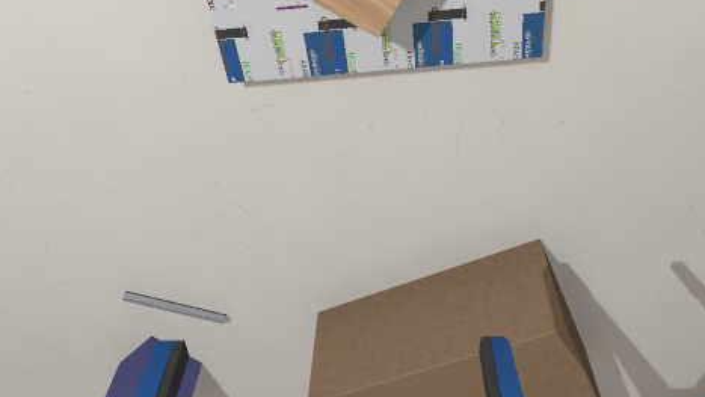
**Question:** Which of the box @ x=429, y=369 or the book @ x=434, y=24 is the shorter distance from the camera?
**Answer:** book

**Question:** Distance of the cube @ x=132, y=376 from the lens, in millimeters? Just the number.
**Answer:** 529

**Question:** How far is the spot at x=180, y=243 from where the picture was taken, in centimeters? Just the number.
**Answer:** 49

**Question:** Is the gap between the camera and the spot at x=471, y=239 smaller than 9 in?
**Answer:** no

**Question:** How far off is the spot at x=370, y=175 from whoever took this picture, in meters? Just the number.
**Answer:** 0.44

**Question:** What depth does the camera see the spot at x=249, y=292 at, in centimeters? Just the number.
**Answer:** 52

